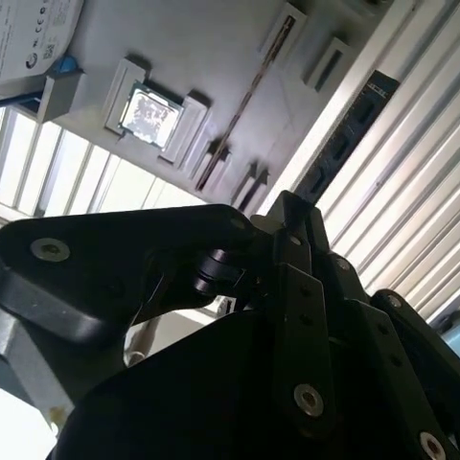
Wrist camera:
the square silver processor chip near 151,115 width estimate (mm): 36
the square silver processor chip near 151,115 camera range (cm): 26.8
